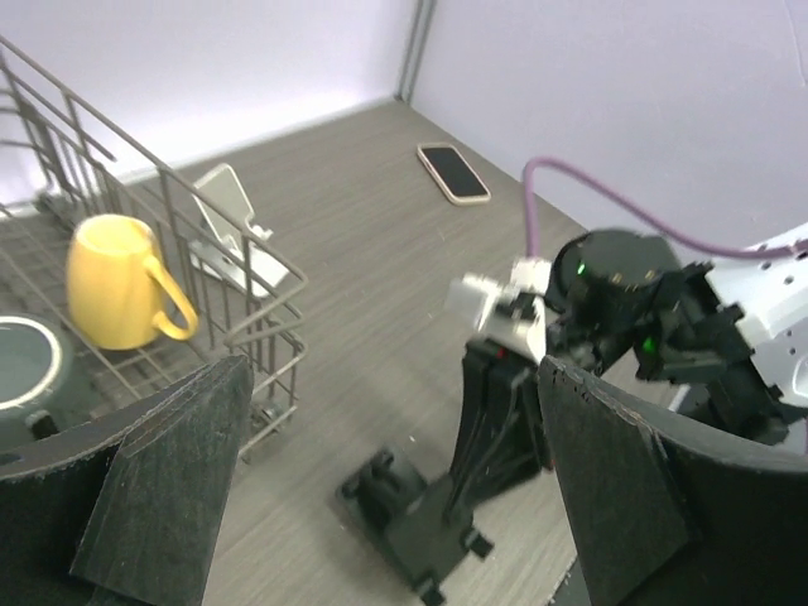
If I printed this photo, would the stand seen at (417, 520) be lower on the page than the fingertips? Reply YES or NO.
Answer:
YES.
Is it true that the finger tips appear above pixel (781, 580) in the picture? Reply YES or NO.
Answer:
YES.
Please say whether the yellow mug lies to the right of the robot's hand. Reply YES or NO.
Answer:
NO.
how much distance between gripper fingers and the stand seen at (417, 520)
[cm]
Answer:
Straight-line range from the fingertips to the stand seen at (417, 520): 23.7 cm.
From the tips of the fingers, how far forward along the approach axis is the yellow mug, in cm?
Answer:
The axial distance from the jaws to the yellow mug is 19.8 cm.
